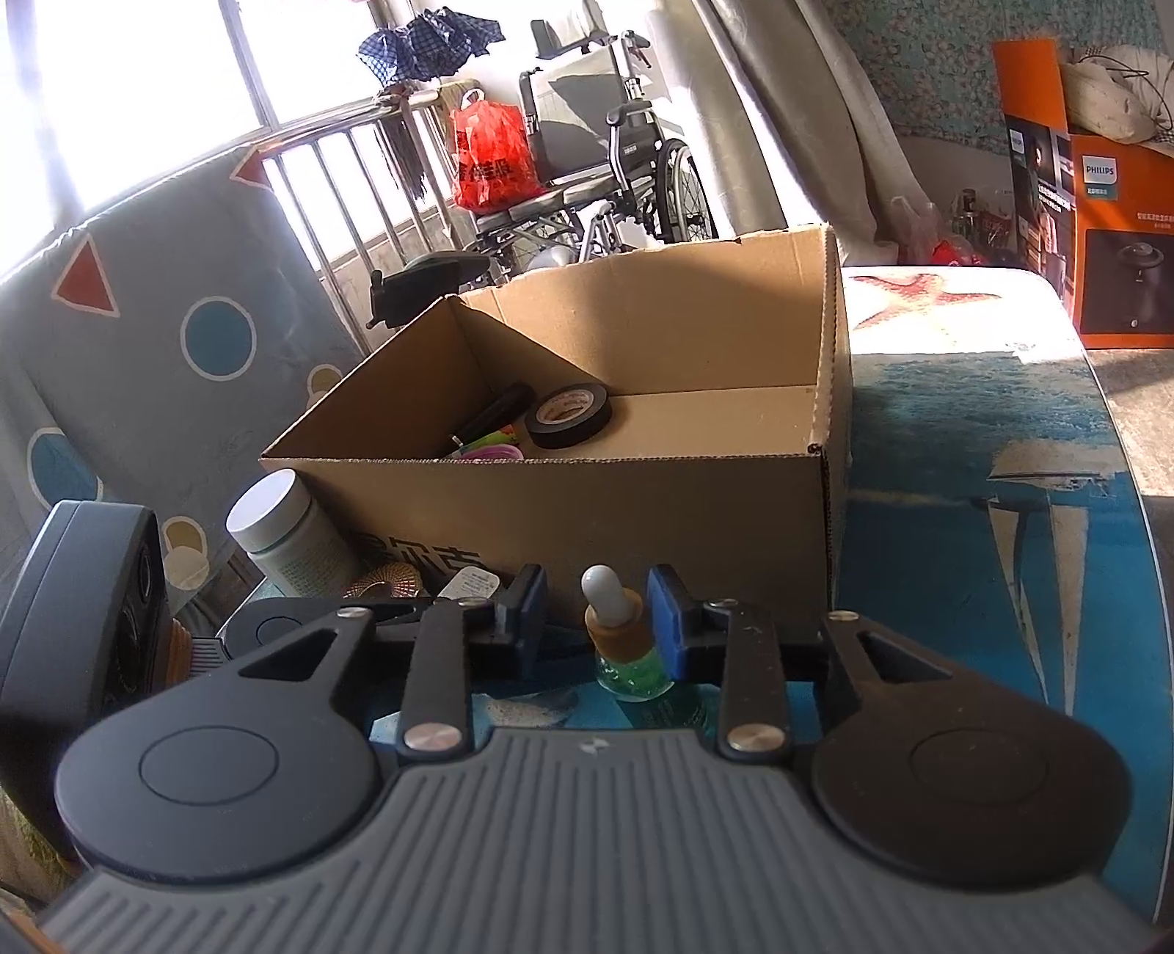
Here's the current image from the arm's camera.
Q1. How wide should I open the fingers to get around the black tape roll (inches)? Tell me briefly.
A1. roughly 2.6in

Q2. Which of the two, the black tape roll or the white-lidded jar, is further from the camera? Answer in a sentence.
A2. The black tape roll lies farther out.

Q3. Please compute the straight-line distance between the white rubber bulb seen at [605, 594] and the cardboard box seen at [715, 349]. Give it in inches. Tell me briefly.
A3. ~11.0in

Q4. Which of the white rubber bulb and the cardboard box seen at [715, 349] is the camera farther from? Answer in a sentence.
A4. The more distant is the cardboard box.

